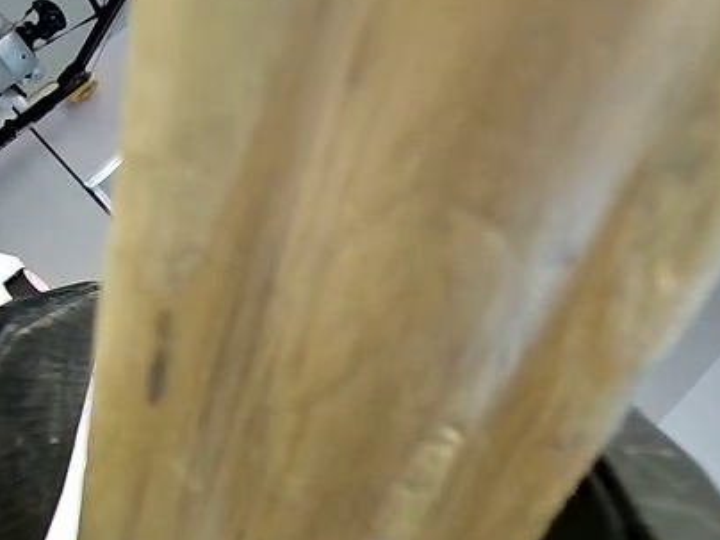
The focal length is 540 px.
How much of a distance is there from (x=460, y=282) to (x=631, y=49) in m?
0.02

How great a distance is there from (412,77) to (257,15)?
0.01 meters

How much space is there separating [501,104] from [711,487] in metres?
0.05

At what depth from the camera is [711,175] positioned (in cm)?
5.5

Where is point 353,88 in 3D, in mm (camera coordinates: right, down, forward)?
(-1, -15, 45)

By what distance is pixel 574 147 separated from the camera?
0.05 metres

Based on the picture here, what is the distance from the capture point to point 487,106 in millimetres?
46

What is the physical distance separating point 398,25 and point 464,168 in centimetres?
1.3

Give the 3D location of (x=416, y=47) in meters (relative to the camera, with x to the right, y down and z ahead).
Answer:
(0.004, -0.018, 0.044)

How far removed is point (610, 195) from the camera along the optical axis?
52 mm

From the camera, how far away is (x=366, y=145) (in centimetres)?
4.6

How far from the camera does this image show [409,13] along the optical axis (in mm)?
43

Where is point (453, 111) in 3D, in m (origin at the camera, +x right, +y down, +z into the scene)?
(0.008, -0.013, 0.046)

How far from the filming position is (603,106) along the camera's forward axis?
4.8 cm

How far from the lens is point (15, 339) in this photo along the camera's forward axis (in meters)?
0.06

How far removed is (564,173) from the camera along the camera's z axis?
0.163ft
